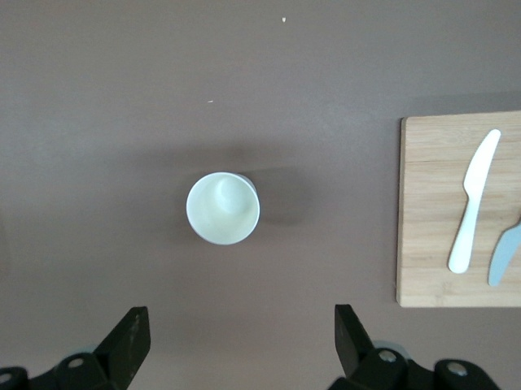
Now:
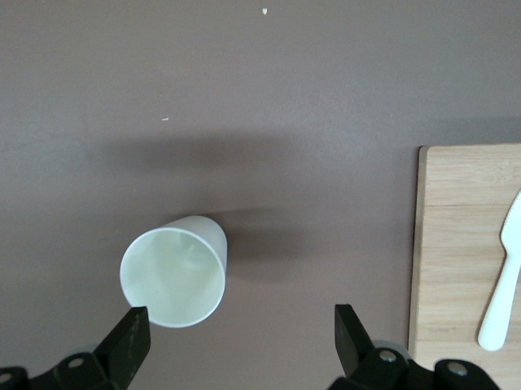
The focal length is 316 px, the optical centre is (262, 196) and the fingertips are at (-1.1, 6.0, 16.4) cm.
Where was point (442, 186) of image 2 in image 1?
[418, 147]
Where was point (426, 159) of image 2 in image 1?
[405, 127]
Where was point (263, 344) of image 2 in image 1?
[283, 273]
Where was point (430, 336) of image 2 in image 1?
[412, 264]
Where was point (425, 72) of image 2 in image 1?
[404, 61]
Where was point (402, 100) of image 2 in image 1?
[387, 83]
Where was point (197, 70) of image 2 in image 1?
[233, 64]
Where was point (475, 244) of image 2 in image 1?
[445, 190]
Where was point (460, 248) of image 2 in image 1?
[433, 194]
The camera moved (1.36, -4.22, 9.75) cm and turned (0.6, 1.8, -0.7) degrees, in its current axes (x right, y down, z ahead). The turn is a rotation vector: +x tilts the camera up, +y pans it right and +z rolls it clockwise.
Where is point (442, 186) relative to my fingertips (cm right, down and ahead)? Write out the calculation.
Match in image 1: (418, 147)
Lens distortion: small
With the camera's turn undone = (418, 147) rotated by (-0.6, -1.8, 0.7) degrees = (406, 153)
Parallax in x = 406 - 442 = -36 px
Pixels from centre = 406 - 262 = 144 px
Depth = (focal length · move right - pixels from centre · move ahead) / parallax = (316 · 1.36 - 144 · 9.75) / (-36) = (429.76 - 1404) / (-36) = -974.24 / (-36) = 27.1 cm
Right of the camera ≈ 15.6 cm
Down from the camera ≈ -0.8 cm
From the fingertips = (right, down, depth) - fingertips = (15.6, -0.8, 27.1) - (-1.1, 6.0, 16.4) = (16.7, -6.8, 10.7) cm
Between the fingers? no
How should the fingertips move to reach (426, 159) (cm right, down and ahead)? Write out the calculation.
Match in image 1: (405, 127)
Lens distortion: small
With the camera's turn undone = (405, 127) rotated by (-0.6, -1.8, 0.7) degrees = (394, 133)
Parallax in x = 394 - 426 = -32 px
Pixels from centre = 394 - 262 = 132 px
Depth = (focal length · move right - pixels from centre · move ahead) / parallax = (316 · 1.36 - 132 · 9.75) / (-32) = (429.76 - 1287) / (-32) = -857.24 / (-32) = 26.8 cm
Right of the camera = (x - centre x) · depth / focal length = (426 - 262) · 26.8 / 316 = 13.9 cm
Down from the camera = (y - centre y) · depth / focal length = (159 - 196) · 26.8 / 316 = -3.1 cm
From the fingertips = (right, down, depth) - fingertips = (13.9, -3.1, 26.8) - (-1.1, 6.0, 16.4) = (15.0, -9.1, 10.4) cm
Between the fingers? no
